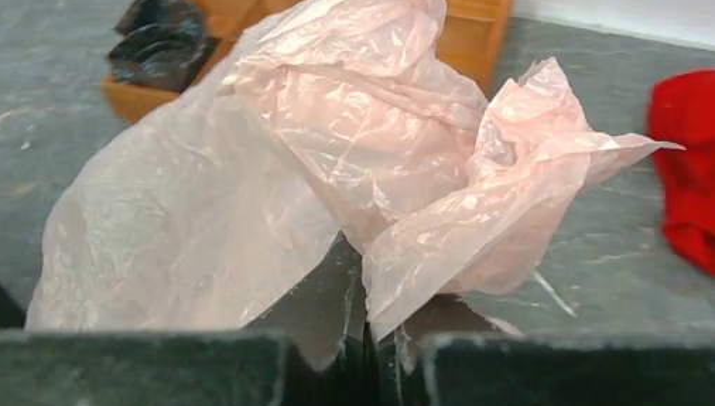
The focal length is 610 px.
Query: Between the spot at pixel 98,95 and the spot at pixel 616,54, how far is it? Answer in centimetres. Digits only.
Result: 53.3
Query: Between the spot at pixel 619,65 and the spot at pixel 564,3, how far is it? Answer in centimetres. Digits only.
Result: 10.1
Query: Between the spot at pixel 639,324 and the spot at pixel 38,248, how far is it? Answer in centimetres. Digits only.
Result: 47.7
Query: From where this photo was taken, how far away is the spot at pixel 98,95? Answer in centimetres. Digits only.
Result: 63.1
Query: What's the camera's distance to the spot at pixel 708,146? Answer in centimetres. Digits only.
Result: 43.0
